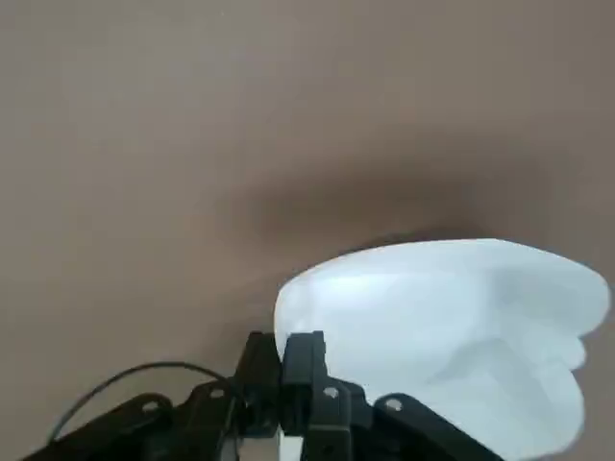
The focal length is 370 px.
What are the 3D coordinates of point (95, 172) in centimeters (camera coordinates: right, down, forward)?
(-10.1, -2.9, 17.4)

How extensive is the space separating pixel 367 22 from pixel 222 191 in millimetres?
97

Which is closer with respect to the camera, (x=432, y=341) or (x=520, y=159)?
(x=520, y=159)

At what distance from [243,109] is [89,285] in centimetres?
12.2

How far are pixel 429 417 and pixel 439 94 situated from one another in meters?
0.13

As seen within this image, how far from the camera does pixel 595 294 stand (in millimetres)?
165

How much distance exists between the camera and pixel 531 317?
0.593 feet

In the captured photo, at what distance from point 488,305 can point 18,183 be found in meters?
0.24

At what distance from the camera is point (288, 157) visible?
6.74 inches

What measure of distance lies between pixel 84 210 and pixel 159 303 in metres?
0.06

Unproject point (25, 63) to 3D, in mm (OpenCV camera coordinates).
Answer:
(-123, -74, 159)

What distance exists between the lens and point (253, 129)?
0.17 m

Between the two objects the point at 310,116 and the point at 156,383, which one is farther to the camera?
the point at 156,383

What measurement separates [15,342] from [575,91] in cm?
30.7

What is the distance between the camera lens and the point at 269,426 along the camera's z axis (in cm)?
11.5

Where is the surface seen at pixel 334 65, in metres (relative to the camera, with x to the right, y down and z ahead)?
(0.010, -0.073, 0.159)

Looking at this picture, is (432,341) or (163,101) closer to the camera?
(163,101)

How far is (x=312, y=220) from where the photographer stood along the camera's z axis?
18.1cm

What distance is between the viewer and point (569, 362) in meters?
0.18

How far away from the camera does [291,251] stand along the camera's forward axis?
186 mm

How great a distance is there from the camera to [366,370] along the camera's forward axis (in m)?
0.19
